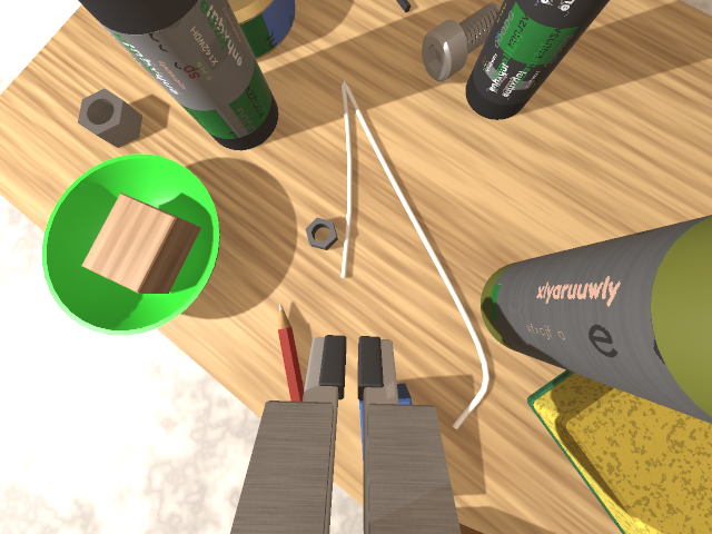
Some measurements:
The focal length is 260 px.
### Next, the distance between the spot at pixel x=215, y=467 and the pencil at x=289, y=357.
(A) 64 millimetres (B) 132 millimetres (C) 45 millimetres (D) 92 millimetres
(D) 92 millimetres

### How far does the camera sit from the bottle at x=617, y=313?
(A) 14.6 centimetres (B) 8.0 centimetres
(B) 8.0 centimetres

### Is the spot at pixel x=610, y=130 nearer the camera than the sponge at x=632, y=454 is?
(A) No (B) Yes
(A) No

